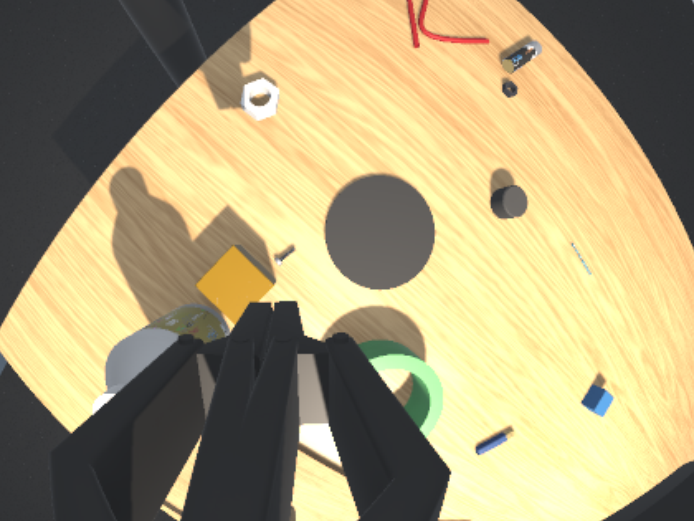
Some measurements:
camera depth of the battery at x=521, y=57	32.9 centimetres
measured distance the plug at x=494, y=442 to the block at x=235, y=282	32.9 centimetres
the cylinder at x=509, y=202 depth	32.1 centimetres
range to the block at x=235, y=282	26.6 centimetres
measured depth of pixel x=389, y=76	32.3 centimetres
